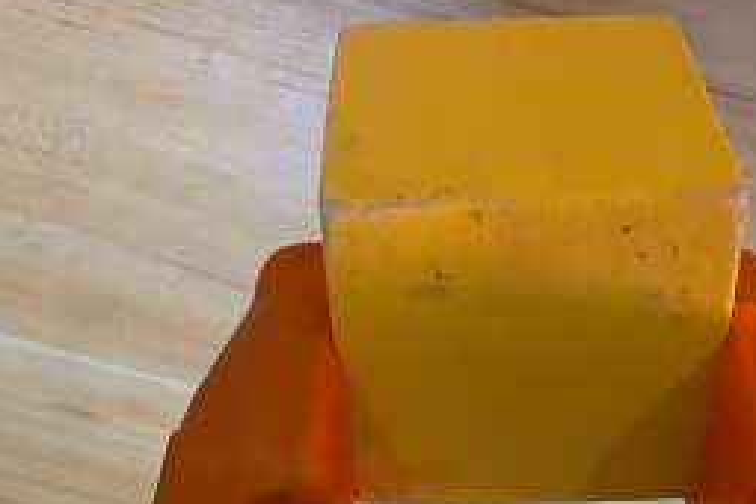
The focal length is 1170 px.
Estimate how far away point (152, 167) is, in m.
0.241
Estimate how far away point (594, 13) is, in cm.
22.4
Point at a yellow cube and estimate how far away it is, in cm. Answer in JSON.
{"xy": [532, 176], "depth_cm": 11.0}
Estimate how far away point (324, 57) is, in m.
0.230
